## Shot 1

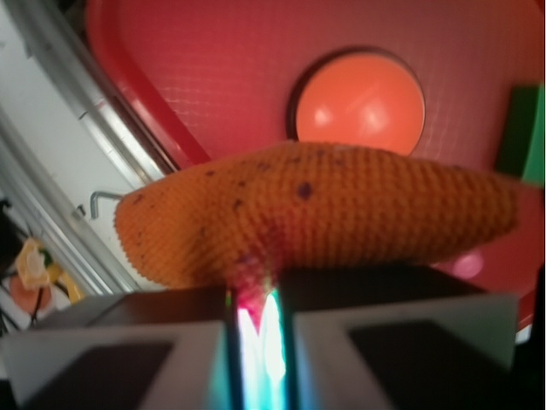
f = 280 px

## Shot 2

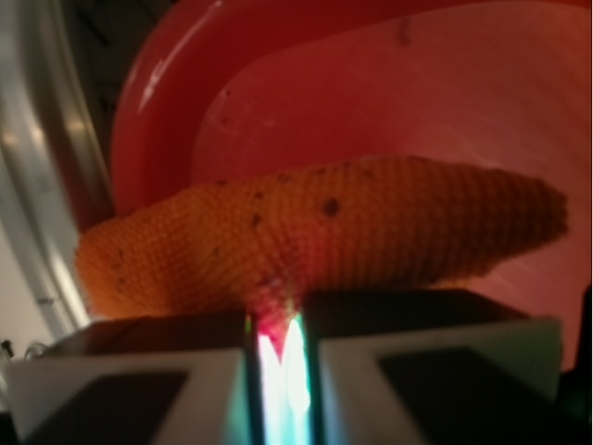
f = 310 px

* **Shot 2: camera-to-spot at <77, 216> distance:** 84 mm
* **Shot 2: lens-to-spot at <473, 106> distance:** 74 mm
